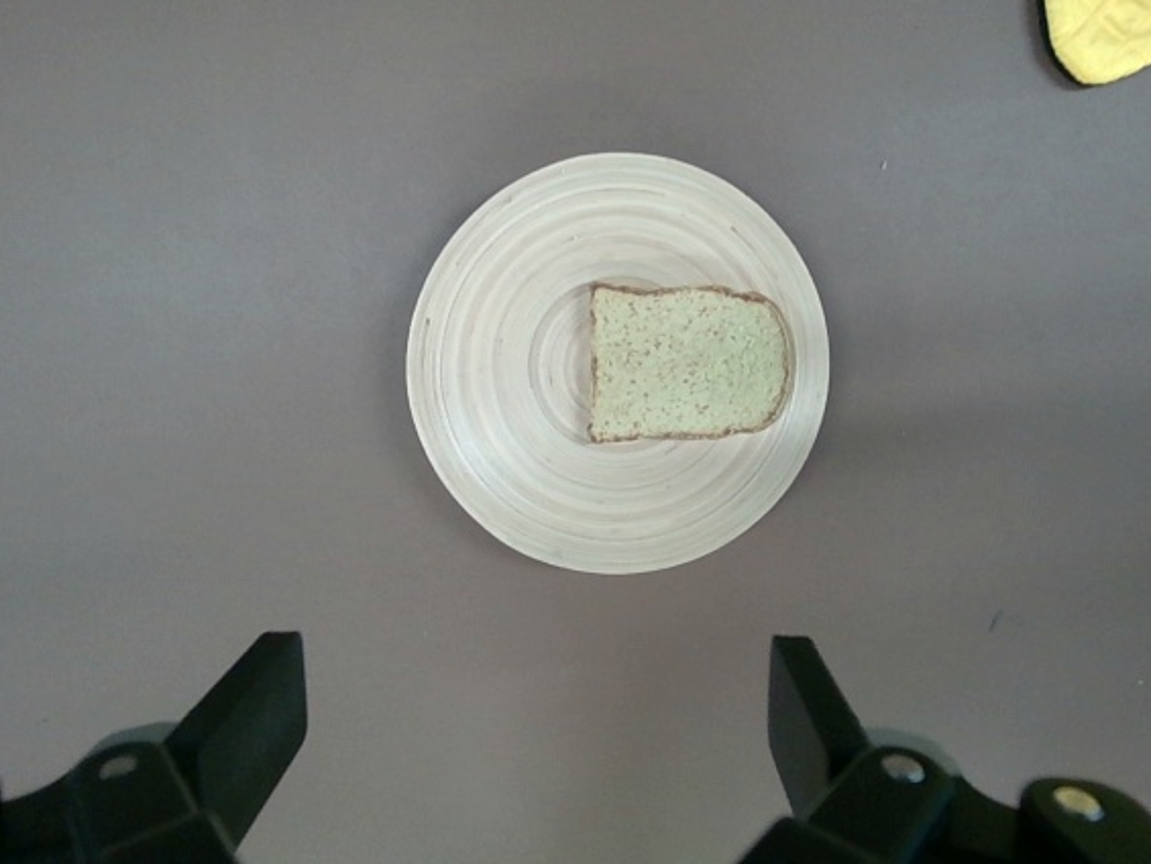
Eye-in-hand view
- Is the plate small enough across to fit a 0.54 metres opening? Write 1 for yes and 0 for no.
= 1
